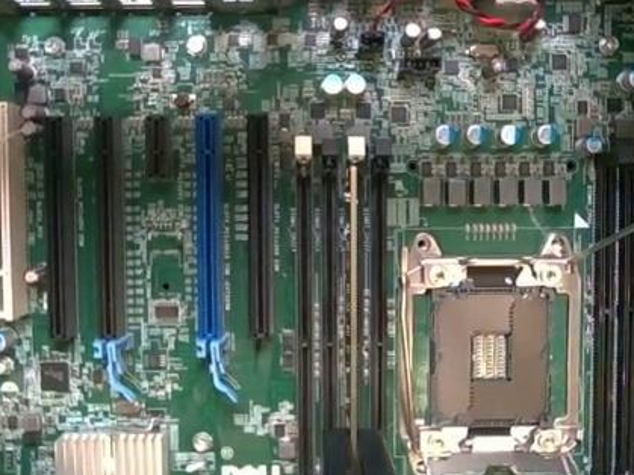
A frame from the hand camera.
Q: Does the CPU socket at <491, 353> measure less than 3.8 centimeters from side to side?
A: No.
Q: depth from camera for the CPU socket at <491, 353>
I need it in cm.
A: 25.1 centimeters.
